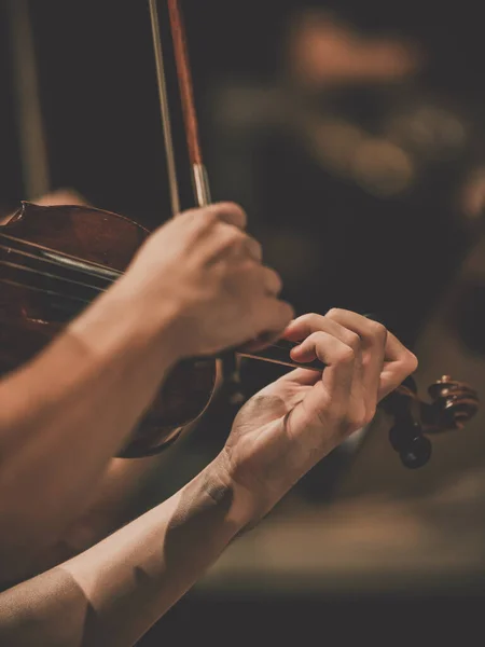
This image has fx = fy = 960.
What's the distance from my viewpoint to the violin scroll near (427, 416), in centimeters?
66.8 centimeters from the camera.
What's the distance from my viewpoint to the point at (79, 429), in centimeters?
43.2 centimeters from the camera.
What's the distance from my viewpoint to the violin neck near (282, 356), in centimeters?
57.8 centimeters from the camera.
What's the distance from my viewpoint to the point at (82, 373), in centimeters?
43.4 centimeters from the camera.
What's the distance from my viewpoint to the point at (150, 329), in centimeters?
44.5 centimeters from the camera.
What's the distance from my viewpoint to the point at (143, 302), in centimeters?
44.9 centimeters from the camera.
